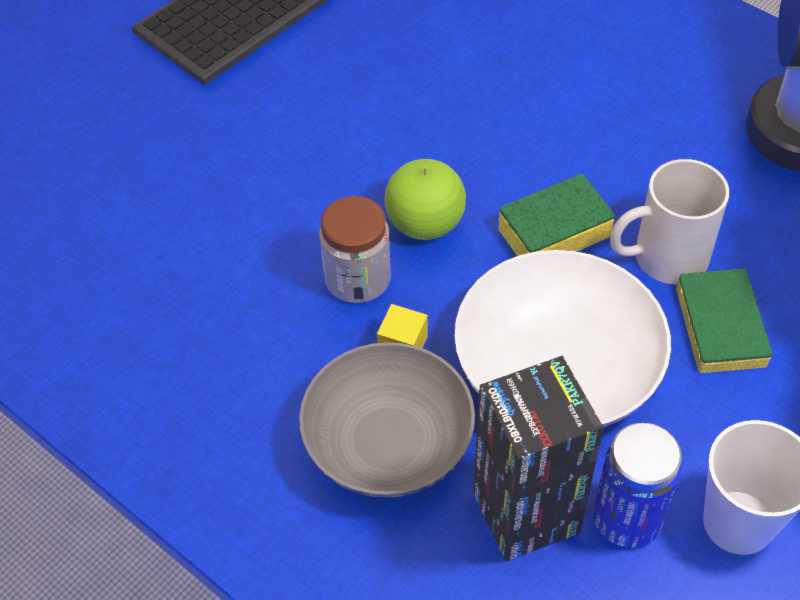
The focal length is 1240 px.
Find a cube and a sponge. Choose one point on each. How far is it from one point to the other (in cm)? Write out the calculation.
Cube: pixel (403, 327), depth: about 117.9 cm
Sponge: pixel (723, 321), depth: about 119.1 cm
Difference across the image: about 30.7 cm
Depth difference = 119.1 - 117.9 = 1.2 cm
Distance = sqrt(difference across the image^2 + depth difference^2) = sqrt(30.7^2 + 1.2^2) = 30.7 cm
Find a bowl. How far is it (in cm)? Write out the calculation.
Location: (569, 323)
Opposite edges: (462, 304), (668, 360)
Apparent size = sqrt((668 - 462)^2 + (360 - 304)^2) = 213 px
Physical size: about 19.9 cm
Distance from the camera = focal length * physical size / apparent size = 1240 * 19.9 / 213 = 115.8 cm
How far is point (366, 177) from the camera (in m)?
1.340
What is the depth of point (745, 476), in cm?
109.0
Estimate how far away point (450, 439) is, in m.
1.133
